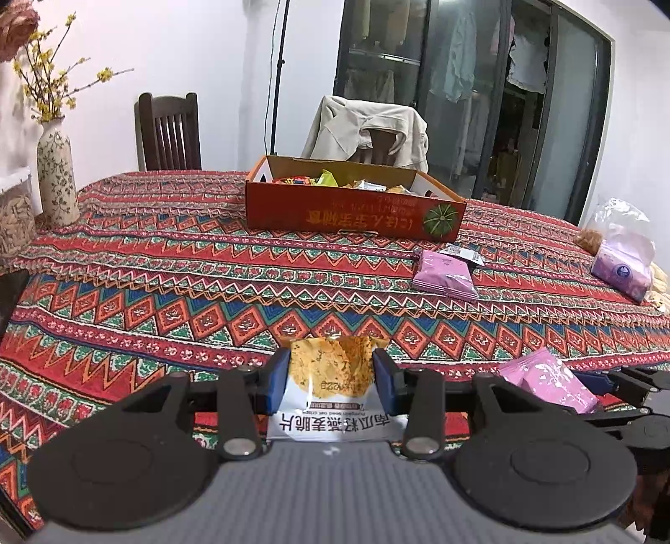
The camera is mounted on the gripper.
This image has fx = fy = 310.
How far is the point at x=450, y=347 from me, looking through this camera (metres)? 0.259m
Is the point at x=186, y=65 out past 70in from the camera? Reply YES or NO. NO
